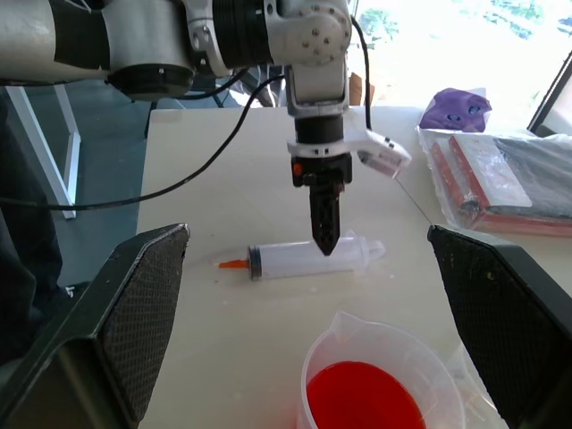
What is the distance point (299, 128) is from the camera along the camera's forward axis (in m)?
0.31

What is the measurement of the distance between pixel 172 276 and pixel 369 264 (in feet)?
1.15

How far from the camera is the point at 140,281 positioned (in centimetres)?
6.9

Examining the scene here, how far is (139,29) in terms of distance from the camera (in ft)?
0.78

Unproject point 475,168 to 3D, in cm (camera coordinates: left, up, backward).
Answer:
(-26.8, 6.1, -48.8)

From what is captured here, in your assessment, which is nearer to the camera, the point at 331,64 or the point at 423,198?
the point at 331,64

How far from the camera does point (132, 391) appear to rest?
0.210 ft

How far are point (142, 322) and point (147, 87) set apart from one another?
8.84 inches

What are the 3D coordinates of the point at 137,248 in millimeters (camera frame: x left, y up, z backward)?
(31, -8, -74)

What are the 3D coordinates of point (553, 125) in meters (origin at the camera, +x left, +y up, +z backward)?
(-0.699, 0.224, -0.901)

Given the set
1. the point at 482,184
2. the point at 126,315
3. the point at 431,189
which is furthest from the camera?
the point at 431,189

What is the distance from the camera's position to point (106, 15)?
0.24m

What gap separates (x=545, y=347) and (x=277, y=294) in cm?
31.6

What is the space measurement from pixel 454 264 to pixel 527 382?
0.03 meters

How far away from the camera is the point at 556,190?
1.526ft

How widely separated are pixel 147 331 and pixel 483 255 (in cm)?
7.2

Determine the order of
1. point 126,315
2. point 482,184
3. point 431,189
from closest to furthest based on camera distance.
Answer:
point 126,315 < point 482,184 < point 431,189

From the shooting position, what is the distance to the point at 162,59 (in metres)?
0.24

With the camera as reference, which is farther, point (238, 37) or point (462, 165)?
point (462, 165)

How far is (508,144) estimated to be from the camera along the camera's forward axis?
0.54 metres

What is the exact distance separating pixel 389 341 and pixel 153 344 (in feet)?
0.66

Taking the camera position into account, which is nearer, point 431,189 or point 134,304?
point 134,304

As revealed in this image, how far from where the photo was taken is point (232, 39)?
250 millimetres
